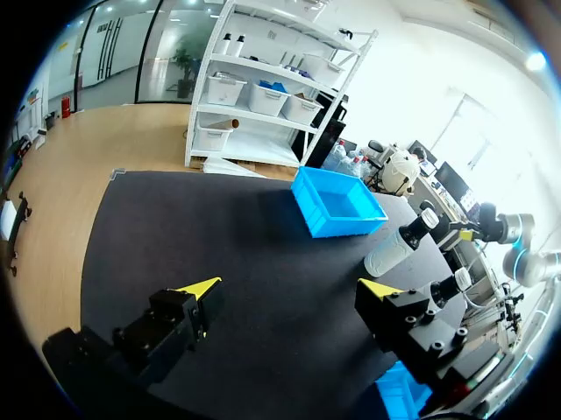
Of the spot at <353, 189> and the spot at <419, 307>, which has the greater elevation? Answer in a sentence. It's the spot at <419, 307>.
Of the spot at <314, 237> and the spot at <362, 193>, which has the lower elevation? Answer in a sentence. The spot at <314, 237> is lower.
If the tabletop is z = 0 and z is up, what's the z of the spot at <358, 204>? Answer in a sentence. Its height is 2.4 cm.
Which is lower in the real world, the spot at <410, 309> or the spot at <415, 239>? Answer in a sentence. It's the spot at <415, 239>.
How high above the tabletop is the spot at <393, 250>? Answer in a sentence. Its height is 8.8 cm.
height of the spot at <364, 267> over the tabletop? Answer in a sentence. It's 0.0 cm up.
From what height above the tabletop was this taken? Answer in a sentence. It's 27.6 cm up.
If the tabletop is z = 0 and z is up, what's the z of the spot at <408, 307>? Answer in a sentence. It's 23.6 cm up.
